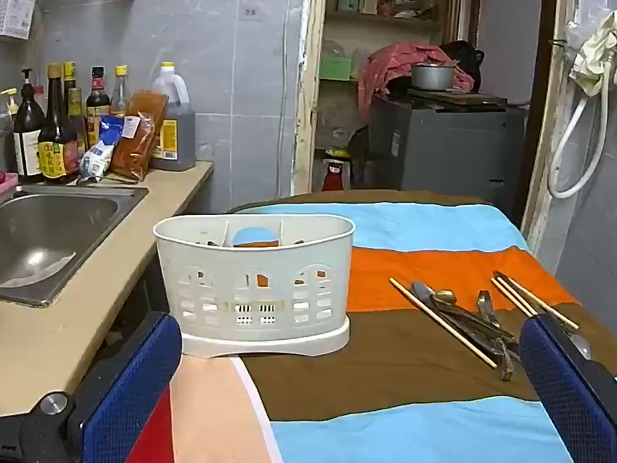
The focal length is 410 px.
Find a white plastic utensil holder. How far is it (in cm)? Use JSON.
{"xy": [255, 285], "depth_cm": 34.7}
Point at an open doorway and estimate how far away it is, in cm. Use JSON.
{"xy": [436, 4], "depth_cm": 214.6}
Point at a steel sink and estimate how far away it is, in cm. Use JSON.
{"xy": [34, 235], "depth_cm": 68.8}
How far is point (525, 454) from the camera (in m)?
0.26
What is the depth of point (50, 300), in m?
0.38
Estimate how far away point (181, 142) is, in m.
0.87
